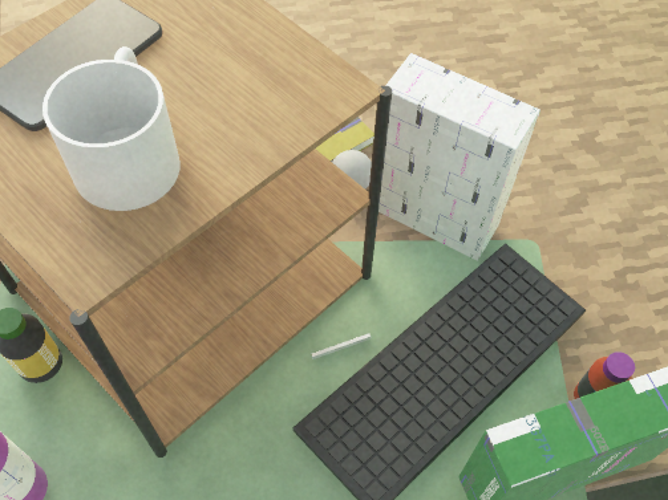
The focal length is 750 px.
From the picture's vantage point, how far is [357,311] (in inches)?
35.85

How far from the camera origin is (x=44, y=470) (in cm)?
80.4

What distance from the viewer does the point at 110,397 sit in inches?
33.39

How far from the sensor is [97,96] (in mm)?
596

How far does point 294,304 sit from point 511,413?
28.4 centimetres

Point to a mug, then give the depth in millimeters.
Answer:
(113, 116), 619 millimeters

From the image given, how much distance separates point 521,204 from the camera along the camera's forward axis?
3.287 feet

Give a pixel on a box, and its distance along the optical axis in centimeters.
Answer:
(581, 440), 66.8 centimeters

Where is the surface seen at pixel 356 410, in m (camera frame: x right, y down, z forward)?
(0.025, 0.178, 0.828)

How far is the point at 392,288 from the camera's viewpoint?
92.8 centimetres

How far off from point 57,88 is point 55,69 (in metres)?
0.11

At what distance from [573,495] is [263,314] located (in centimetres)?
40.2

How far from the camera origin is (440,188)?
882 millimetres

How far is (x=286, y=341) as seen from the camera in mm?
880

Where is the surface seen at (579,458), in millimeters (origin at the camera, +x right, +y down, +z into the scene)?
(220, 186, 660)

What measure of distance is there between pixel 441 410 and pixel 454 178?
10.27 inches
